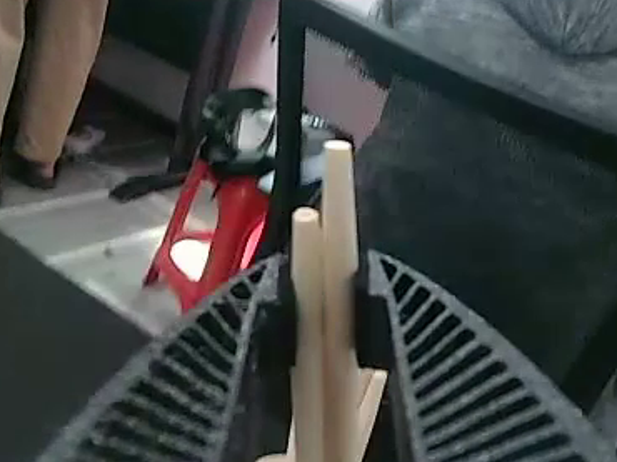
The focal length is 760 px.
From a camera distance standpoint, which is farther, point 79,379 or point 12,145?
point 12,145

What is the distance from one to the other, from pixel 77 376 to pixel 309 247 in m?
0.398

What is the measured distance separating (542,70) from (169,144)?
1912 millimetres

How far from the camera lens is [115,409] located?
98 mm

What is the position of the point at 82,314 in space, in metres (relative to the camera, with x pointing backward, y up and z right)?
(-0.545, -0.057, -0.154)

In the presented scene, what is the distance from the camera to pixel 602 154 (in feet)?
1.817

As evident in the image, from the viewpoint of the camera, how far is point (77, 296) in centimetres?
56.2

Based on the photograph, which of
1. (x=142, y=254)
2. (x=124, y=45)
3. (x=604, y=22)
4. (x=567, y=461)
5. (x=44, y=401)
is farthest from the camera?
(x=124, y=45)

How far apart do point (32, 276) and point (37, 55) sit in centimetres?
132.2

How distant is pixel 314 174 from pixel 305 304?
0.672 meters

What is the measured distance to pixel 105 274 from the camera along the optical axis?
1.705m

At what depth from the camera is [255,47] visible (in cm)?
225.2

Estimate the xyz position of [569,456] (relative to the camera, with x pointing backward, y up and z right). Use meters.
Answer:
(-0.086, -0.026, 0.030)

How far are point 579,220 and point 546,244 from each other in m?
0.036

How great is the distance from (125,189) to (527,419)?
2.026m

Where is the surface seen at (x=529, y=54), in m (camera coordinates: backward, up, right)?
(-0.621, 0.150, 0.187)

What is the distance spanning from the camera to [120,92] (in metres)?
2.437

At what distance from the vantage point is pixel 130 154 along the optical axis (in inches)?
89.49

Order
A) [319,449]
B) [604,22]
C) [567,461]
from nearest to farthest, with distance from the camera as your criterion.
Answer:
[567,461]
[319,449]
[604,22]

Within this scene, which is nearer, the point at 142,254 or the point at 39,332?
the point at 39,332

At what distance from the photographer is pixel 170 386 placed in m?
0.103

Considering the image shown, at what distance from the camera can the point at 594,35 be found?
60.0 centimetres
